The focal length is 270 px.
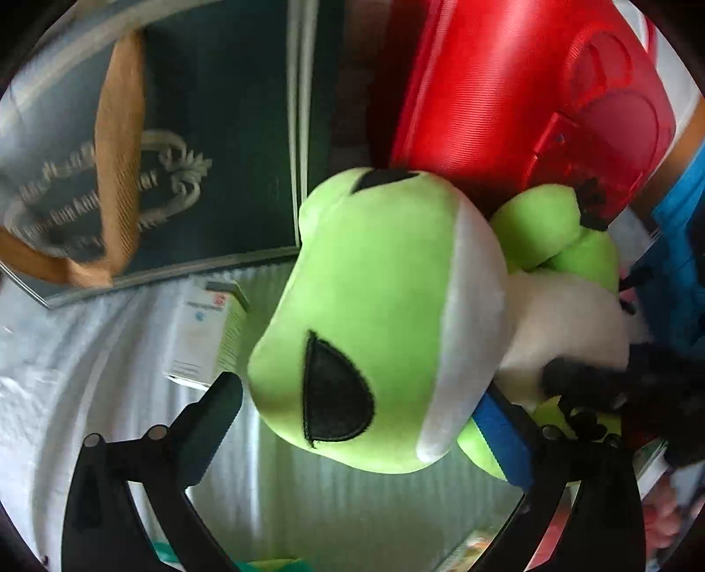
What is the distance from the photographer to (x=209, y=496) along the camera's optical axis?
0.112 meters

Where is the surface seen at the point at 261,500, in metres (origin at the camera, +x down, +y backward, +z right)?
(0.123, -0.121, -0.054)

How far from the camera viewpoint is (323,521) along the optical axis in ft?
0.398

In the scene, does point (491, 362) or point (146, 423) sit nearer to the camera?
point (491, 362)

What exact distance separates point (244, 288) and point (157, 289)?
0.074m

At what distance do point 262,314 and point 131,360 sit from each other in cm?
11.0

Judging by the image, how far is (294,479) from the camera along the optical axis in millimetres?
132

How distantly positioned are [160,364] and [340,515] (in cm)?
15.3

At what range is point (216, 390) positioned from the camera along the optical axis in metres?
0.083

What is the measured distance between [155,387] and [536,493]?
0.204m

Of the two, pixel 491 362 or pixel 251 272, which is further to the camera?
pixel 251 272

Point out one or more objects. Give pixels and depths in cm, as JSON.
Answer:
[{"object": "red suitcase", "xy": [506, 88], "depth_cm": 8.0}]

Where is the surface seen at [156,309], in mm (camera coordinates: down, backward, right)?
(10, -160, -144)

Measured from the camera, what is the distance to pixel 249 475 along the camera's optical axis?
123 millimetres

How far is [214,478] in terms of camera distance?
117 mm

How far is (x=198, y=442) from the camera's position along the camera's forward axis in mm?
64

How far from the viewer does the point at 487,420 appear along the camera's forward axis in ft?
0.261
